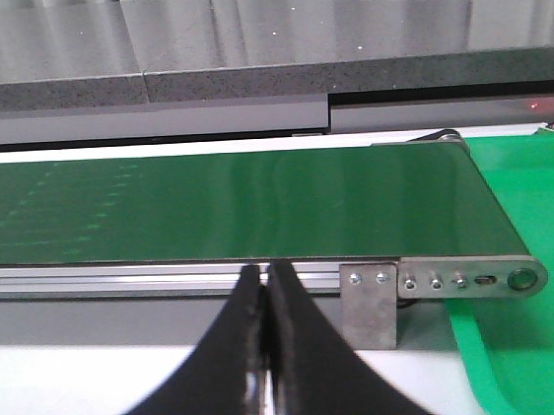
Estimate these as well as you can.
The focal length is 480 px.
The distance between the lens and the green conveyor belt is 13.9 in.
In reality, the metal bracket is 1.3 in wide.
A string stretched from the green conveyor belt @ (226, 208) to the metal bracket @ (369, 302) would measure 4.7 in.
